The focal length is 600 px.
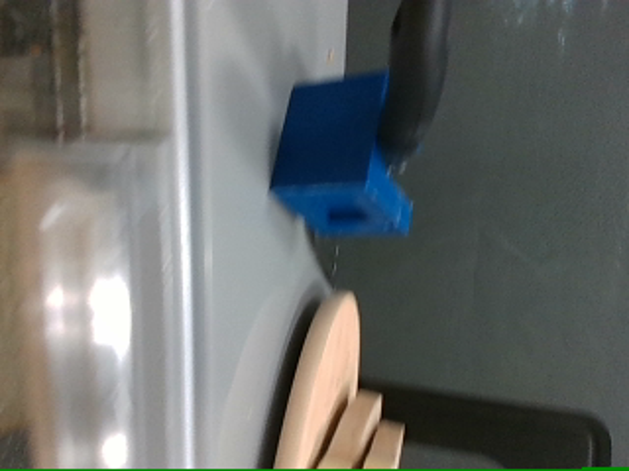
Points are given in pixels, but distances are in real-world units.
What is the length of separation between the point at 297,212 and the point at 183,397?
0.284ft

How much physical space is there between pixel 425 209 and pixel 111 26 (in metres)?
0.35

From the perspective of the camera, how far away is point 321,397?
9.99 inches

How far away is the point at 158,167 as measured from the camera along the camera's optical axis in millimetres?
158

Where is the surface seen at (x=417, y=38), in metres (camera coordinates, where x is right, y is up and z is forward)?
(0.023, 0.048, 0.149)

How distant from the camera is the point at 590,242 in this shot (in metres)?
0.45

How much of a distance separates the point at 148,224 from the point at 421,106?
0.270 ft

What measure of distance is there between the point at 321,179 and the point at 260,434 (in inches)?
4.09

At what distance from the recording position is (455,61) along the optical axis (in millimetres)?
454

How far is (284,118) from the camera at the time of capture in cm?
22.9

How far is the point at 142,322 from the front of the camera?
16.7 centimetres

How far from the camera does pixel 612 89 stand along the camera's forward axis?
16.85 inches

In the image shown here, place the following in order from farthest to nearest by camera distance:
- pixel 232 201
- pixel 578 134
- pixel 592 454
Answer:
1. pixel 578 134
2. pixel 592 454
3. pixel 232 201

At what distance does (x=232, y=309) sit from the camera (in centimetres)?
19.8

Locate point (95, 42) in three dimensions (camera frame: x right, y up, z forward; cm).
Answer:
(-5.7, 4.8, 15.1)

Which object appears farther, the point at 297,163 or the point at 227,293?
the point at 297,163

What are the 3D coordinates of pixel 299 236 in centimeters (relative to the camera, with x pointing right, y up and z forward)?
(-1.1, -0.2, 26.3)

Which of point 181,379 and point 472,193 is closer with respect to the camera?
point 181,379

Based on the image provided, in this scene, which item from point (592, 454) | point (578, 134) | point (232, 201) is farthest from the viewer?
point (578, 134)

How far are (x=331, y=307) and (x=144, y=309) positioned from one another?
0.395ft

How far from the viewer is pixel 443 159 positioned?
468 mm

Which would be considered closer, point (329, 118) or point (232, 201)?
point (232, 201)

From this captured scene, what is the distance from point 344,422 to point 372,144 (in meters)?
0.14
